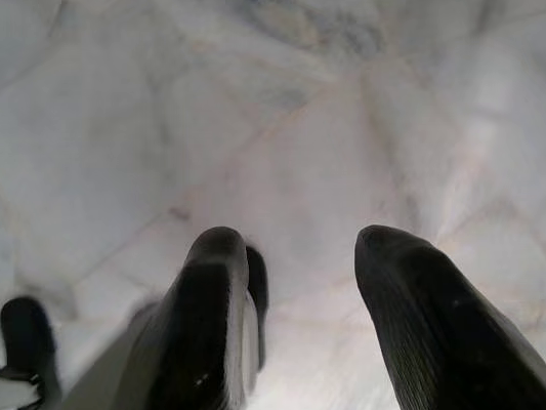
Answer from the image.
From the lens, the point at (218, 192) is about 66.4 centimetres away.
From the viewpoint of this photo, the point at (228, 123) is 67.2 centimetres away.
The distance from the point at (526, 211) to the point at (7, 292) is 84.3 centimetres.
